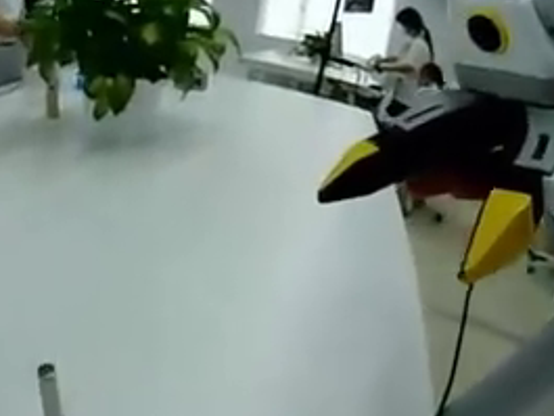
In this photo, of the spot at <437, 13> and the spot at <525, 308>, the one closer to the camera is the spot at <525, 308>.
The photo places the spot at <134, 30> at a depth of 0.66 m.
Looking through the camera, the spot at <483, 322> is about 2.09 m away.
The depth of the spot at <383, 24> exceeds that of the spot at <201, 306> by 4.68 m.
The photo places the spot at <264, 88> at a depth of 1.76 m.
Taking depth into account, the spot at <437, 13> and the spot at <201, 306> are 5.53 m apart.
